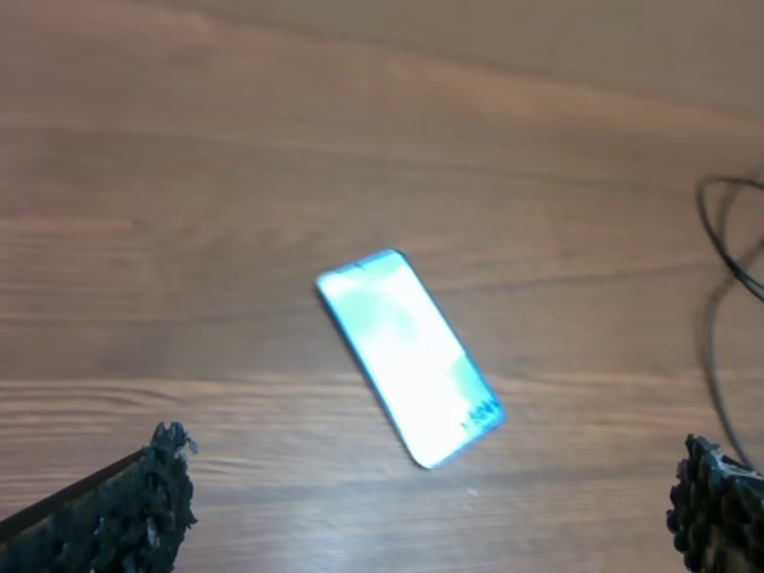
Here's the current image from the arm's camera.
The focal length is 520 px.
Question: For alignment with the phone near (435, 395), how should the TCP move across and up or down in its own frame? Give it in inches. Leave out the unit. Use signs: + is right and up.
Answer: (-0.1, -6.2)

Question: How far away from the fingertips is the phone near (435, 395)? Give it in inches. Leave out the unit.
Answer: 10.8

